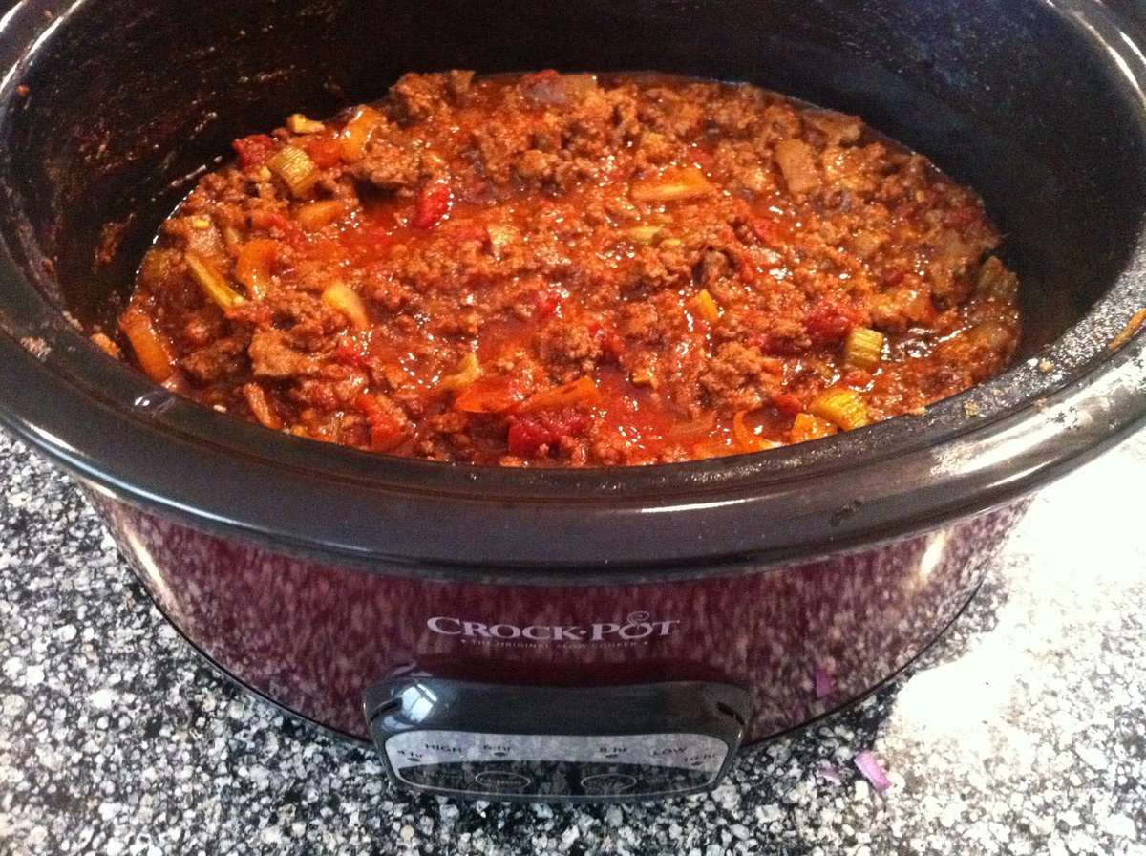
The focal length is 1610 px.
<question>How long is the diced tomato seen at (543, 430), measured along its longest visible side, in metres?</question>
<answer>0.024 metres</answer>
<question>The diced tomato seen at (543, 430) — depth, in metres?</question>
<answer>0.467 metres</answer>
